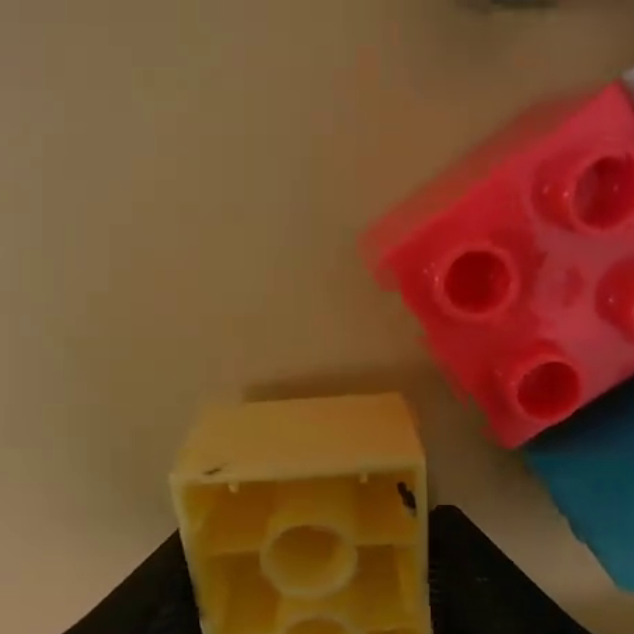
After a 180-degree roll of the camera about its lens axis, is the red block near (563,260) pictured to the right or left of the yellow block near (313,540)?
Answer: left
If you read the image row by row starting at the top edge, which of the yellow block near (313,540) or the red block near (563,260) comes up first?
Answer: the red block
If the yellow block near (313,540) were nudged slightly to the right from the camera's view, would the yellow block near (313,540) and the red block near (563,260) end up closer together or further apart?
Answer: closer together
